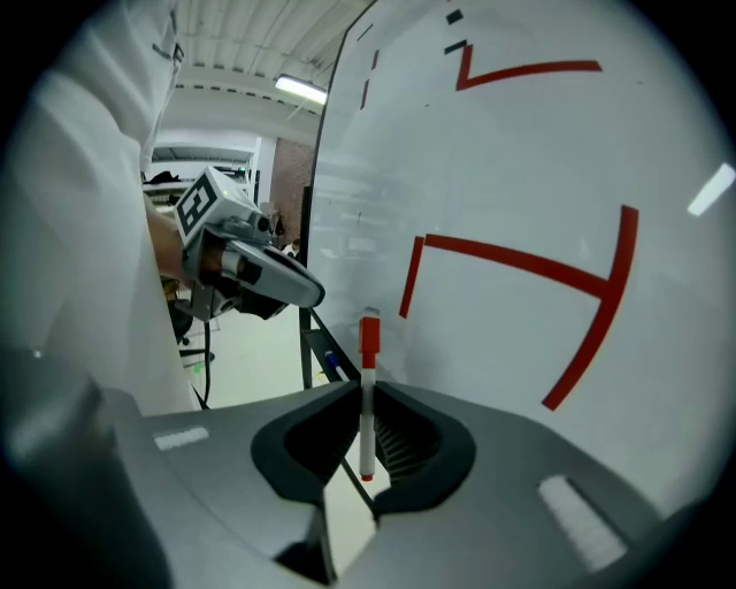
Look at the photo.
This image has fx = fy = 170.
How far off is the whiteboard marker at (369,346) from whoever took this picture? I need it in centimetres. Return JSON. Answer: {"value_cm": 12}
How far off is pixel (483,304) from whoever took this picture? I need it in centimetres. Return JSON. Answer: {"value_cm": 11}
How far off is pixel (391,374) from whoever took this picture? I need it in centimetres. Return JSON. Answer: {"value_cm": 19}
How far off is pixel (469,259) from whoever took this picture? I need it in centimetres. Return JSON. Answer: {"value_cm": 11}
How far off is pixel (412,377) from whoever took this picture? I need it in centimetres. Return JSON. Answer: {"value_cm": 17}
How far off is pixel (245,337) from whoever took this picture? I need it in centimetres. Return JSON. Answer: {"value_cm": 126}
